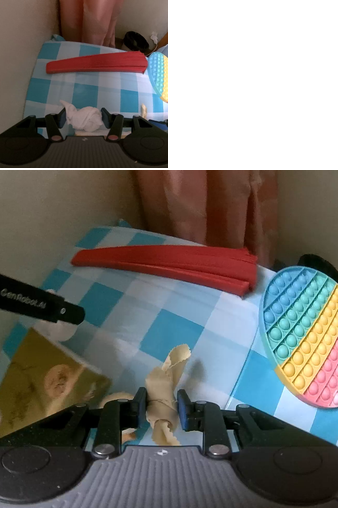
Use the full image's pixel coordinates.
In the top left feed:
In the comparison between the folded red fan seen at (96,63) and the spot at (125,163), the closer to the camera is the spot at (125,163).
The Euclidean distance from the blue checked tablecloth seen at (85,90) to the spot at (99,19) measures 20.2 cm.
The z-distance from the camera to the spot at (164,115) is 20.4 cm.
